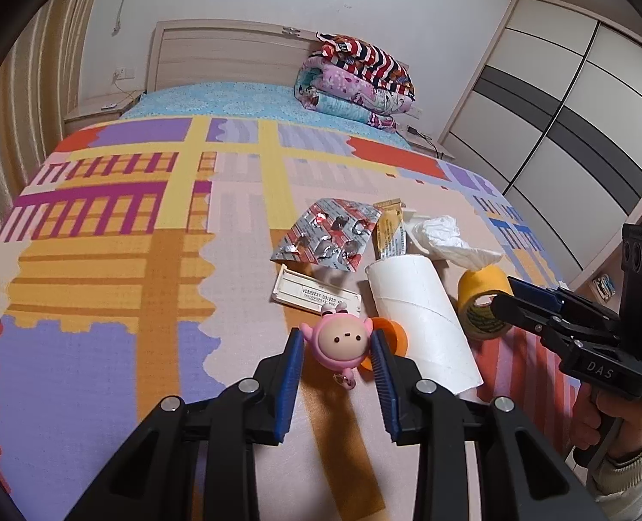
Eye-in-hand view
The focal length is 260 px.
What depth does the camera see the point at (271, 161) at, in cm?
The camera is 25.8 cm from the point at (271, 161).
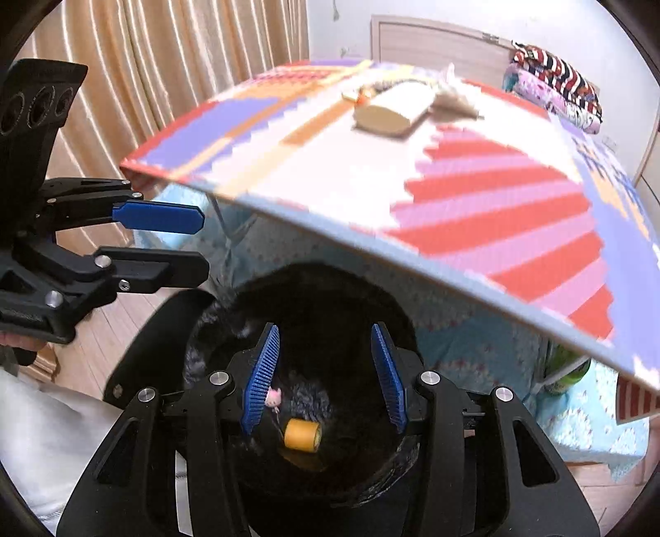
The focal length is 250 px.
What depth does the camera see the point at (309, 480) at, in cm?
The camera is 18.2 cm from the point at (309, 480).
